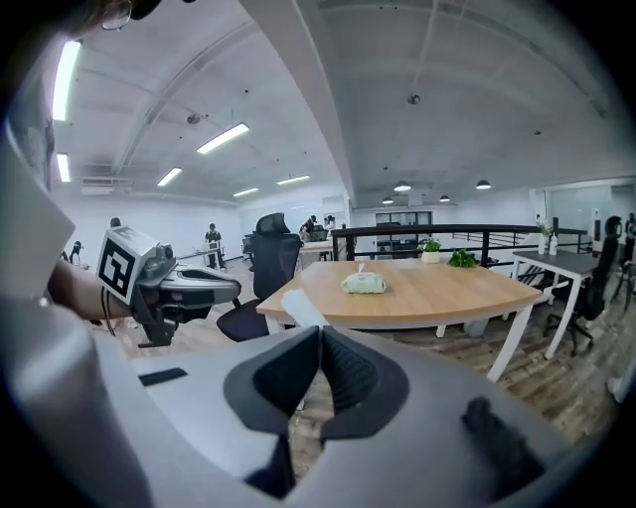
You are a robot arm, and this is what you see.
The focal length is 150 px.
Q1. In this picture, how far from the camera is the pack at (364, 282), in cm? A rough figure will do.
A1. 56

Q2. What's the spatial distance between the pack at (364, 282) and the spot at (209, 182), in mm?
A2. 7109

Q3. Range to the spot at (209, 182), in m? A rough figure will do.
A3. 4.93

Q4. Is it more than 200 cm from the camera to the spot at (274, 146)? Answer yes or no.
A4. yes

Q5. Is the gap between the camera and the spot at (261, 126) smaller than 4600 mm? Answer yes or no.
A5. yes

